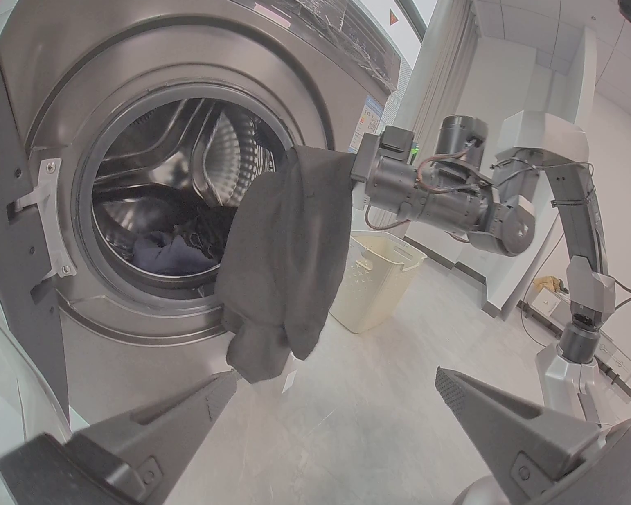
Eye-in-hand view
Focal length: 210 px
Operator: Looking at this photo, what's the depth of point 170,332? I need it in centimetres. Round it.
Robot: about 29 centimetres
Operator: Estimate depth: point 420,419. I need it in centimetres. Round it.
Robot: about 50 centimetres
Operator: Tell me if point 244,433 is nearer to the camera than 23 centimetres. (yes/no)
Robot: no
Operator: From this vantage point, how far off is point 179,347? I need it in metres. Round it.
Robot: about 0.32 metres
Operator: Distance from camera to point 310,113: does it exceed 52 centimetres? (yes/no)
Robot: no
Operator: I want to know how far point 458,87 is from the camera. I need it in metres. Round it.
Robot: about 1.59 metres
